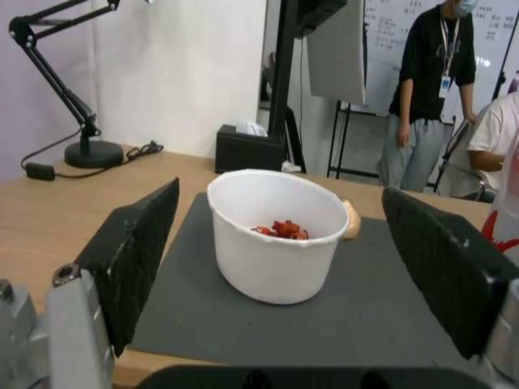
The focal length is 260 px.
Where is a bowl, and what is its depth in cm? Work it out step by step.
Location: (270, 265)
Edge pixels: (210, 209), (331, 261)
Size in the image = sqrt((331 - 210)^2 + (261 - 209)^2) = 132 px
Actual size: about 18.6 cm
Distance = focal length * actual size / size in the image = 260 * 18.6 / 132 = 36.6 cm
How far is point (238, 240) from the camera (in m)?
0.350
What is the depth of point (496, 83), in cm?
272.1
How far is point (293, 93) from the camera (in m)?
2.871
